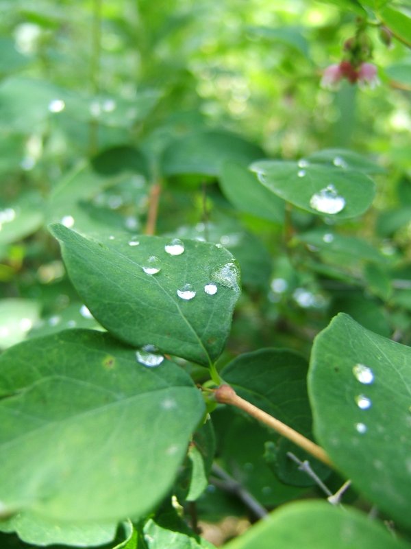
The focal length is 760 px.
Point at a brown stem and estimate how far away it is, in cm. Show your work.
Position in the image: (270, 422)
Edge pixels: (216, 389), (331, 462)
Size in the image = sqrt((331 - 216)**2 + (462 - 389)**2) = 136 px
Physical size ~ 2.0 cm
Depth = focal length * physical size / size in the image = 760 * 2.0 / 136 = 11.2 cm
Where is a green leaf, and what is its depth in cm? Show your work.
Position in the image: (156, 291)
Edge pixels: (51, 230), (230, 319)
Size in the image = sqrt((230 - 51)**2 + (319 - 230)**2) = 200 px
Physical size ~ 3.1 cm
Depth = focal length * physical size / size in the image = 760 * 3.1 / 200 = 11.8 cm
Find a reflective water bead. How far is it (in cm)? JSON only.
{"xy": [327, 200], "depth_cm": 13.9}
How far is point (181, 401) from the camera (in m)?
0.108
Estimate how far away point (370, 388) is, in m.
0.108
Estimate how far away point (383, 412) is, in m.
0.105
